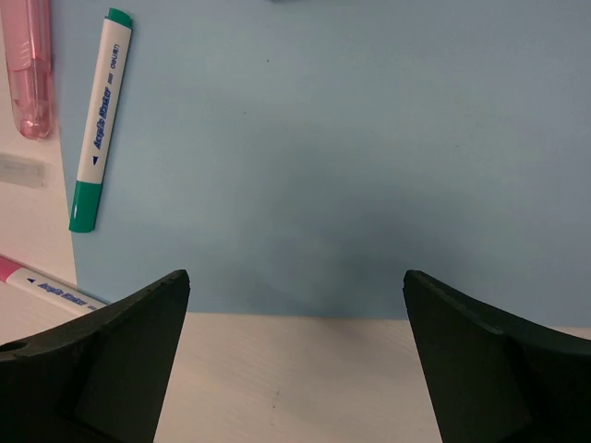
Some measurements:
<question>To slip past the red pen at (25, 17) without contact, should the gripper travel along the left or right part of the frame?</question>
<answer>right</answer>
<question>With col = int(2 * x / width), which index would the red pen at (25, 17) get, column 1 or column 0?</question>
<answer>column 0</answer>
